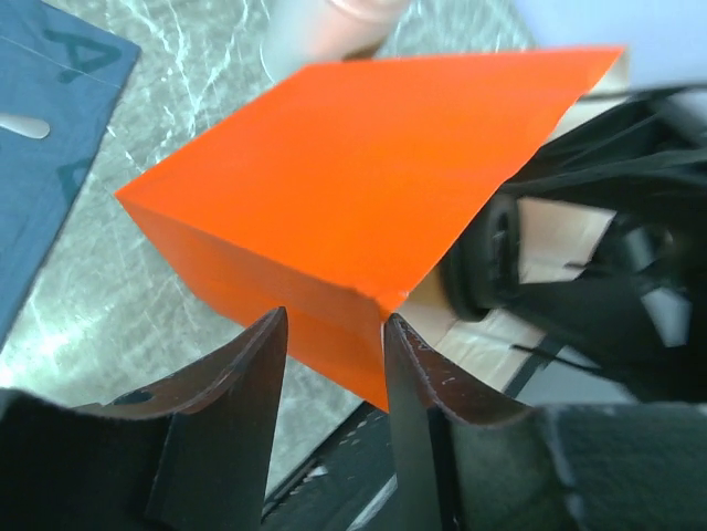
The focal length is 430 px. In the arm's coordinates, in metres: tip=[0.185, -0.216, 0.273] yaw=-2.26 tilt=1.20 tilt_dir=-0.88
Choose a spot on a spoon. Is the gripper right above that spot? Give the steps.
Spoon: pixel (33, 127)
Going straight down, the gripper lands at: (216, 360)
Offset right in the picture ~ -0.164 m
Offset up in the picture ~ 0.178 m
Picture right, in the arm's axes = (cos(yaw), sin(yaw)) = (cos(-2.26), sin(-2.26)) = (-0.636, -0.772)
Picture up, in the arm's axes = (-sin(yaw), cos(yaw)) = (0.772, -0.636)
Move = offset right * picture right + offset up * picture up = -0.164 * (-0.636, -0.772) + 0.178 * (0.772, -0.636) = (0.242, 0.013) m
Goal = tip + move = (0.185, -0.216) + (0.242, 0.013) = (0.427, -0.203) m
Distance to move = sqrt(0.242**2 + 0.013**2) = 0.242 m
Lined up (within 0.02 m)? 0.242 >= 0.02, so no
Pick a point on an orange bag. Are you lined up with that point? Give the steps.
Orange bag: pixel (320, 201)
Going straight down, the gripper lands at: (216, 360)
Offset right in the picture ~ 0.005 m
Offset up in the picture ~ 0.058 m
Picture right, in the arm's axes = (cos(yaw), sin(yaw)) = (cos(-2.26), sin(-2.26)) = (-0.636, -0.772)
Picture up, in the arm's axes = (-sin(yaw), cos(yaw)) = (0.772, -0.636)
Move = offset right * picture right + offset up * picture up = 0.005 * (-0.636, -0.772) + 0.058 * (0.772, -0.636) = (0.042, -0.041) m
Goal = tip + move = (0.185, -0.216) + (0.042, -0.041) = (0.227, -0.257) m
Distance to move = sqrt(0.042**2 + (-0.041)**2) = 0.059 m
Lined up (within 0.02 m)? 0.059 >= 0.02, so no
